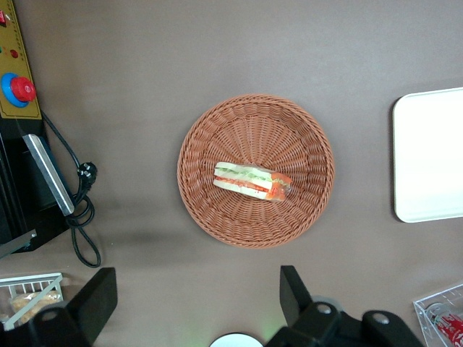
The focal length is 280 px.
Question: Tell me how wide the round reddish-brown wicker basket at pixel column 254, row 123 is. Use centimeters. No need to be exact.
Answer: Around 30 cm

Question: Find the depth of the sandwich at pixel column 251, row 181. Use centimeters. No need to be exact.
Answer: Around 48 cm

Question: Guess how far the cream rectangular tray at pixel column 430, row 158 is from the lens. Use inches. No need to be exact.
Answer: Around 22 in

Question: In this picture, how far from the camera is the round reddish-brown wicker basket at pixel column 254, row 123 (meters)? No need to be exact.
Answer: Around 0.55 m

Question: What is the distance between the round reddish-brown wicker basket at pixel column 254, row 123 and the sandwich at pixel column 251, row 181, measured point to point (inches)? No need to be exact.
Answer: Around 5 in

